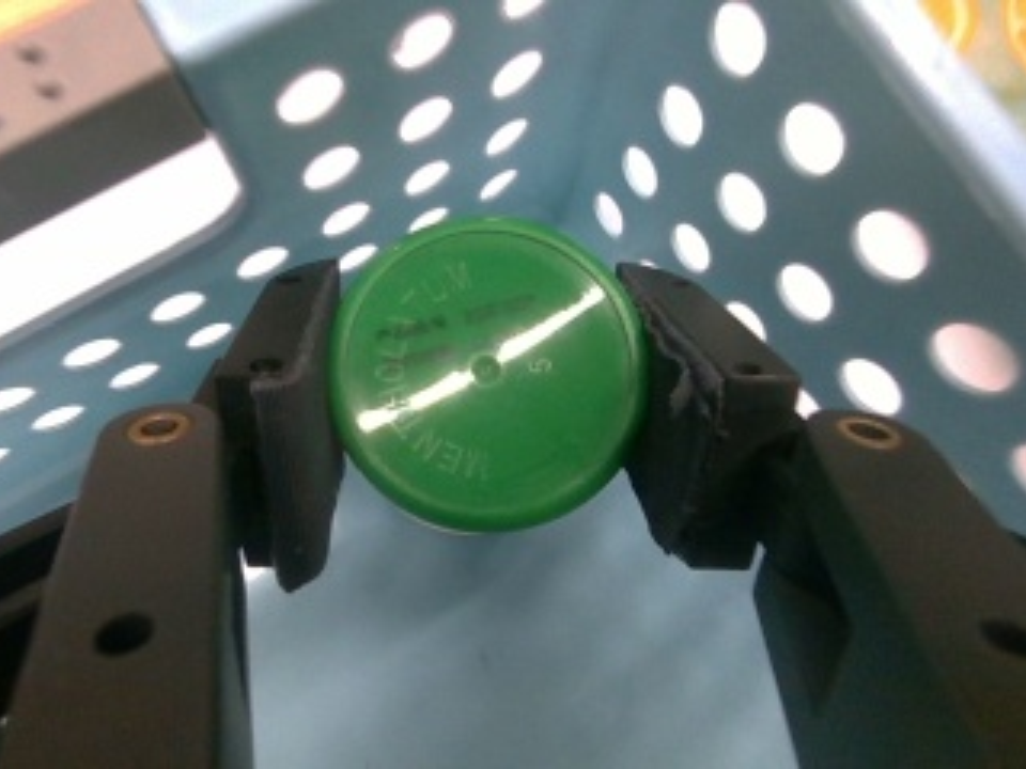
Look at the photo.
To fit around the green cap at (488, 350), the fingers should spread 4 cm.
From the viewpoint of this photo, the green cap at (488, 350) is 8 cm away.
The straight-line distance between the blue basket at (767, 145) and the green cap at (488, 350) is 4 cm.
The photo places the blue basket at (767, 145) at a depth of 9 cm.
